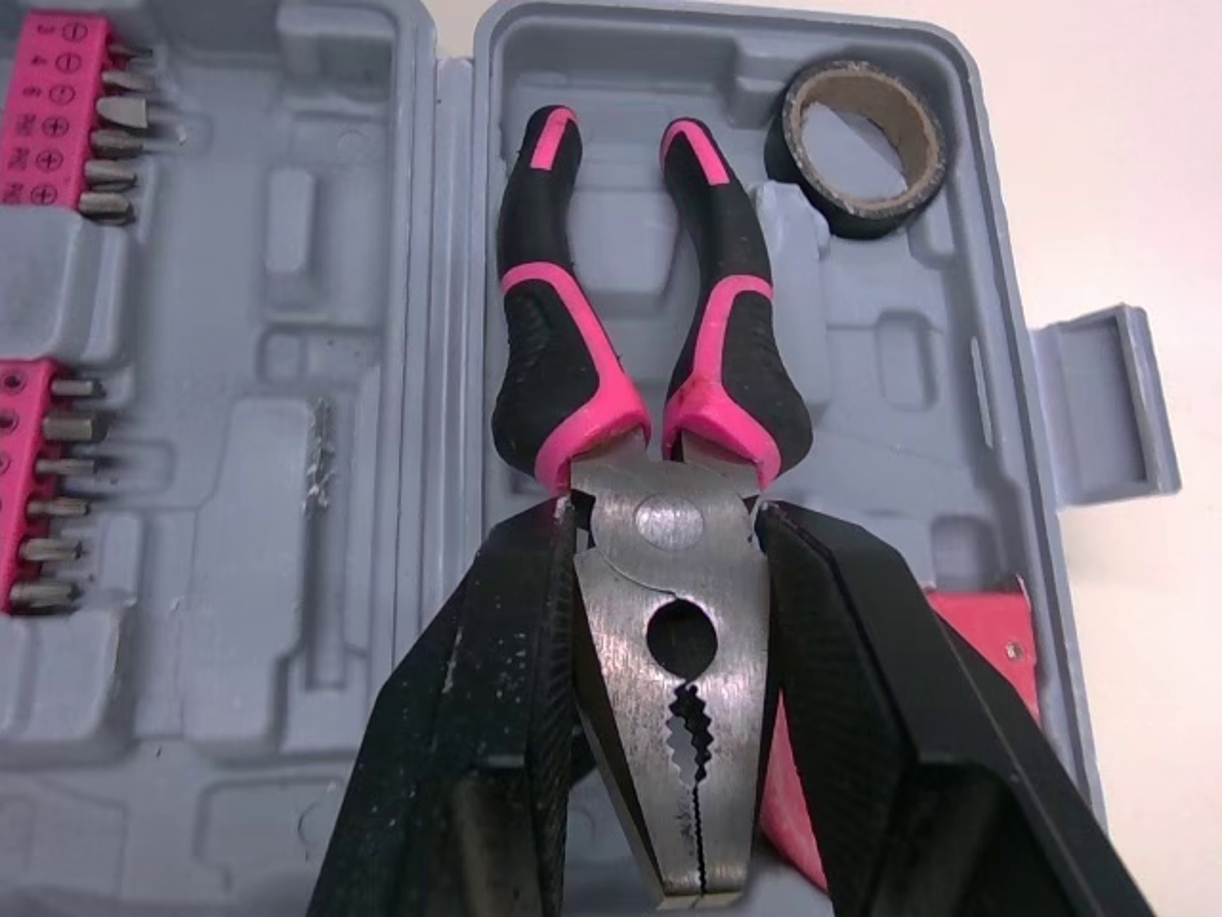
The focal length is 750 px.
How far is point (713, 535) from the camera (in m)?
0.09
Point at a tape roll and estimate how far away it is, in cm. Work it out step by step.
Position in the image: (800, 170)
Edge pixels: (789, 86), (925, 206)
Apparent span = √((925 - 789)² + (206 - 86)²) = 181 px
Real span ≈ 4.2 cm
Distance = focal length · real span / apparent span = 750 · 4.2 / 181 = 17.4 cm
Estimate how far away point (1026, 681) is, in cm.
14.2
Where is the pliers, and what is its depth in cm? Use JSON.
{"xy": [550, 362], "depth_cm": 11.2}
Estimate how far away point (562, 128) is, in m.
0.15
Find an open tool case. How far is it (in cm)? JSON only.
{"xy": [287, 574], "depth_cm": 13.4}
